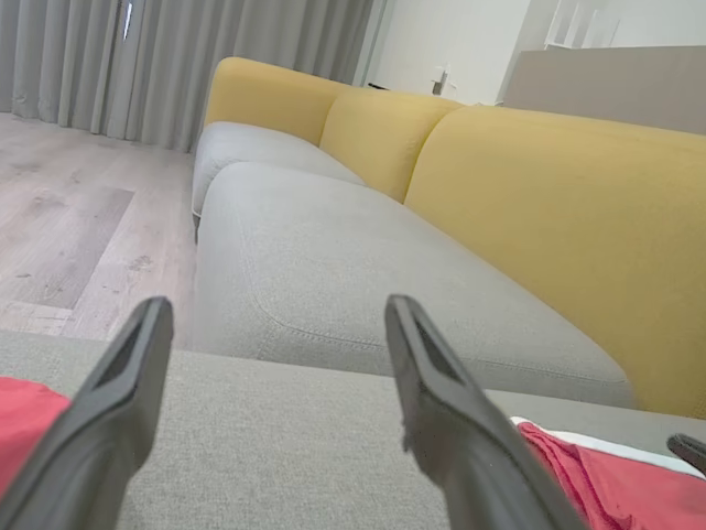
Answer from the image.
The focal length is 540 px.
The z-distance from the camera to the spot at pixel x=598, y=51 is 157.6 cm.
Of the folded garment at x=628, y=521 and the grey sofa seat at x=340, y=268, the more distant from the viewpoint is the grey sofa seat.
In terms of distance to the camera, between the spot at pixel x=71, y=330 and the spot at pixel x=503, y=191 the larger belongs to the spot at pixel x=503, y=191.
The range from the camera to the spot at pixel x=40, y=389 is 23.3 cm.
Depth comparison of the spot at pixel x=411, y=489 and the spot at pixel x=350, y=29: the farther is the spot at pixel x=350, y=29.
From the lens, the spot at pixel x=86, y=68 is about 318.2 cm away.
